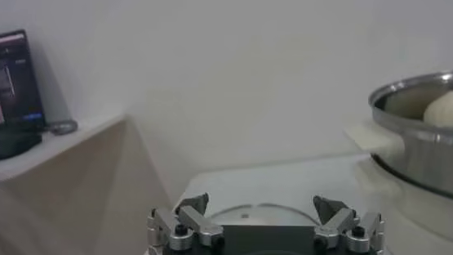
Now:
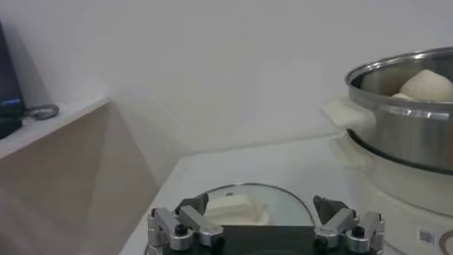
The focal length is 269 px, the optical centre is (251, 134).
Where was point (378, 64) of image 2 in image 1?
[402, 85]
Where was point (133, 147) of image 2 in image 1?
[147, 163]
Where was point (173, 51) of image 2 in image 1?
[190, 69]
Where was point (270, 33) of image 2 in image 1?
[287, 52]
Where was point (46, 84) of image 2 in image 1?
[66, 99]
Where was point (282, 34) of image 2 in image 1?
[299, 53]
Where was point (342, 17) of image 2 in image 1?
[361, 36]
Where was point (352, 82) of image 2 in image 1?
[375, 104]
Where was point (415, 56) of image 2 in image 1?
[441, 77]
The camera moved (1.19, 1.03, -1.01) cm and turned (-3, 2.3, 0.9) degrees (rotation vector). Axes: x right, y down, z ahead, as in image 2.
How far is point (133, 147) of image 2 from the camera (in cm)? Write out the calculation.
Same point in image 1: (147, 163)
Lens distortion: small
Without the rotation = (147, 163) rotated by (3, -2.3, -0.9) degrees = (135, 151)
Shift in y = 151 - 147 = 4 px, too small to triangulate
Depth ≈ 80.6 cm
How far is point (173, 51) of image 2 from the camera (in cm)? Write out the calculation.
Same point in image 1: (190, 69)
Lens distortion: small
Without the rotation = (190, 69) rotated by (3, -2.3, -0.9) degrees = (176, 54)
Shift in x = 176 - 173 = 3 px, too small to triangulate
Depth ≈ 68.8 cm
